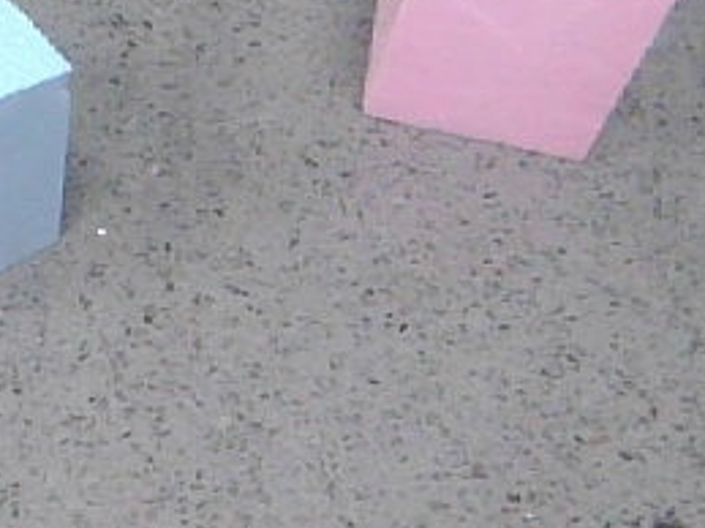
1. What's the camera depth reading for the spot at [142, 9]?
38.4 cm
2. Pick the farther one: the spot at [379, 9] or the spot at [107, 425].
the spot at [379, 9]
3. Give the depth of the spot at [488, 58] relative to the camera.
35.8 cm
4. In this photo, does the spot at [605, 243] lie less than 80 cm from the point the shot was taken from? Answer yes or no.
yes
